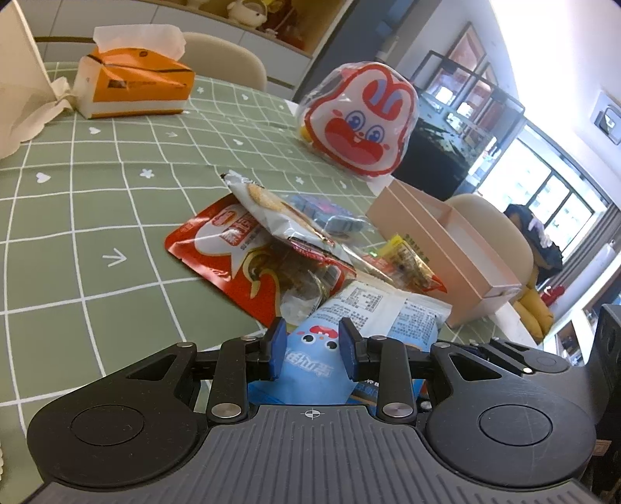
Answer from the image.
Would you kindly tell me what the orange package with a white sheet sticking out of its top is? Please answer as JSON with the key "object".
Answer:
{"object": "pack of tissues"}
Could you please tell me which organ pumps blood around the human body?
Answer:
The heart
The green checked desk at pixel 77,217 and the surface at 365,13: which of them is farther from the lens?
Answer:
surface at 365,13
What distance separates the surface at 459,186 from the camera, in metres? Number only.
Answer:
1.889
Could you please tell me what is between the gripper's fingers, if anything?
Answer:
A blue and white packet
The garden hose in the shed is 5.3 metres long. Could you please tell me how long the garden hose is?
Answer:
The garden hose is 5.3 metres long.
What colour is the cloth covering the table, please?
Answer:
Green with white lines
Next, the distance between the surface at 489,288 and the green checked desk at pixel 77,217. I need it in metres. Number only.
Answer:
0.369
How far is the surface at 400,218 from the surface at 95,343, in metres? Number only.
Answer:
0.344
